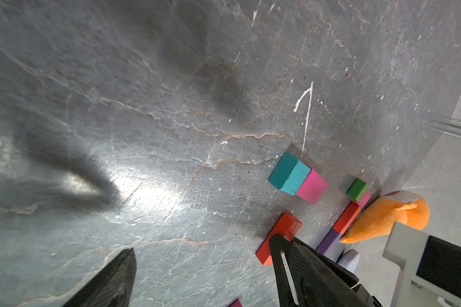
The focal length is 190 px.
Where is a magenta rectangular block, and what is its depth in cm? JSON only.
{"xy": [366, 196], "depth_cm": 34.2}
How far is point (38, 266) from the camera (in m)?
0.10
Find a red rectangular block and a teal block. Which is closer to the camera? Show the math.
Red rectangular block: pixel (287, 227), depth: about 20.9 cm
Teal block: pixel (291, 171), depth: about 16.1 cm
Compare the depths: 16.1 < 20.9
Closer to the camera: teal block
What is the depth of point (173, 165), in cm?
11.2
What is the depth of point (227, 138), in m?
0.13
